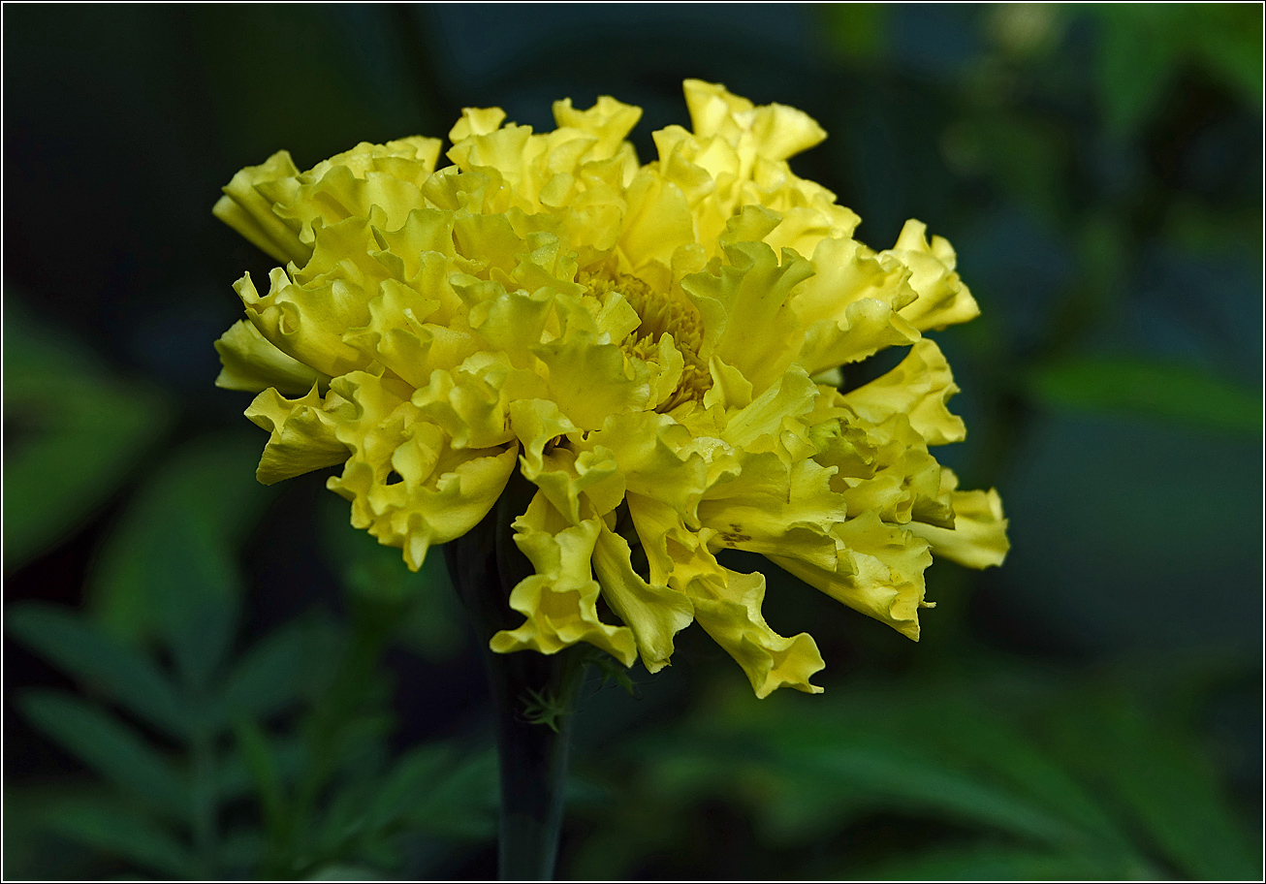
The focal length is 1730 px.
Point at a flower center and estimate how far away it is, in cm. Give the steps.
Location: (656, 327)
Opposite edges: (607, 269), (708, 389)
Size in the image = sqrt((708 - 607)**2 + (389 - 269)**2) = 157 px
True size ~ 1.4 cm
Distance from the camera = focal length * true size / size in the image = 1730 * 1.4 / 157 = 15.4 cm
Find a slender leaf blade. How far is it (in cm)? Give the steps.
Location: (108, 748)
Opposite edges: (27, 693), (189, 805)
Size in the image = sqrt((189 - 27)**2 + (805 - 693)**2) = 197 px
True size ~ 2.2 cm
Distance from the camera = focal length * true size / size in the image = 1730 * 2.2 / 197 = 19.3 cm
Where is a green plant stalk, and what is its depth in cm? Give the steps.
Location: (517, 693)
Opposite edges: (513, 476), (543, 879)
Size in the image = sqrt((543 - 513)**2 + (879 - 476)**2) = 404 px
True size ~ 3.6 cm
Distance from the camera = focal length * true size / size in the image = 1730 * 3.6 / 404 = 15.4 cm
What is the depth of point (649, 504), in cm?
14.2
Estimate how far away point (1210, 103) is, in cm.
25.7
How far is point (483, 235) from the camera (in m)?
0.145
